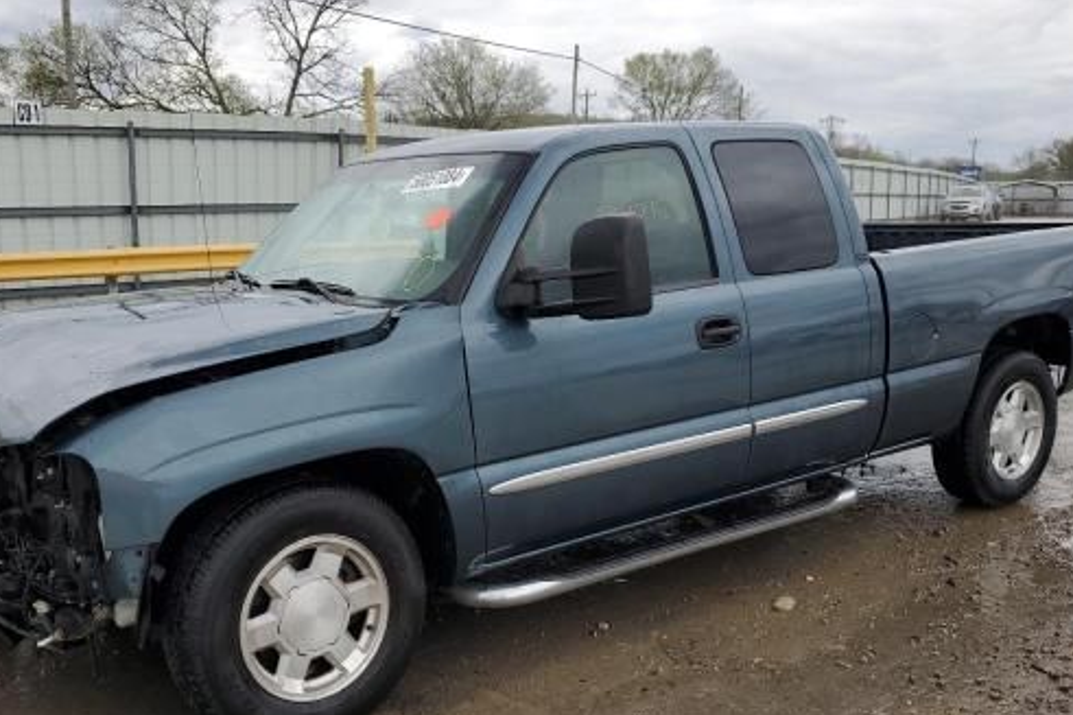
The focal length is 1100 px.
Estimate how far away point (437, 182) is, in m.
4.020
